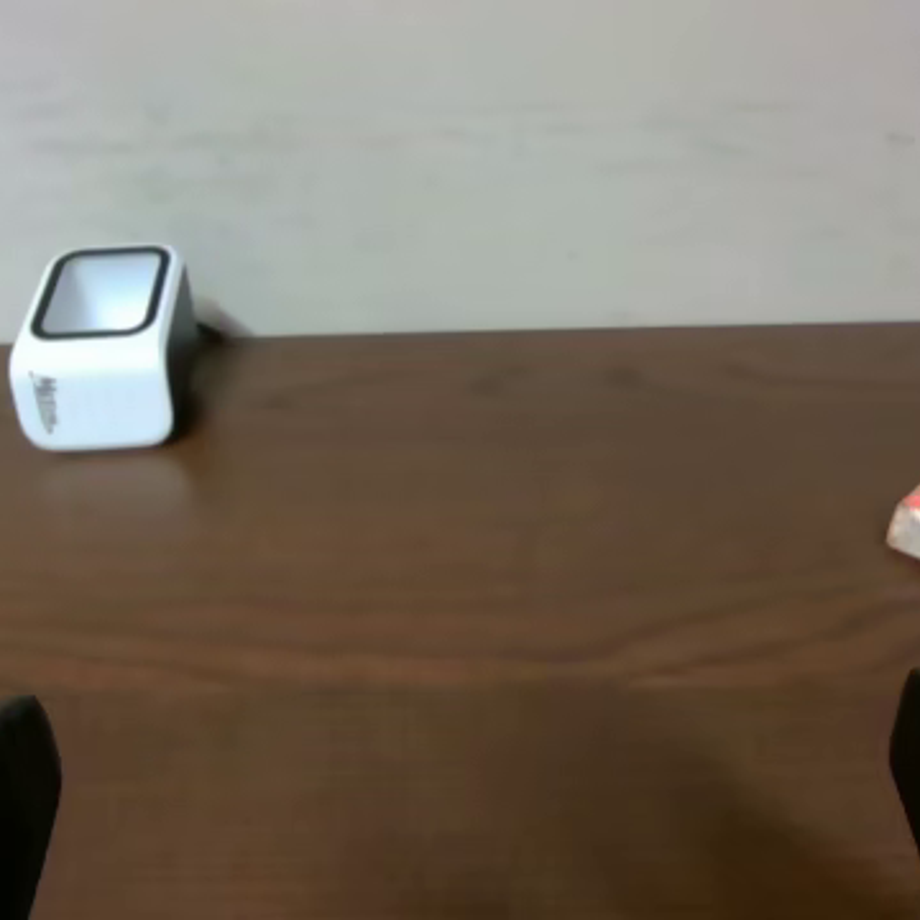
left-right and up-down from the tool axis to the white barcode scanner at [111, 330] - Left: 198 mm; down: 58 mm.
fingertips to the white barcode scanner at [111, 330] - 432 mm.
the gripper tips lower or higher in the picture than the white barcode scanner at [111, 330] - Lower.
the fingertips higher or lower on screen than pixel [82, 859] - Higher.
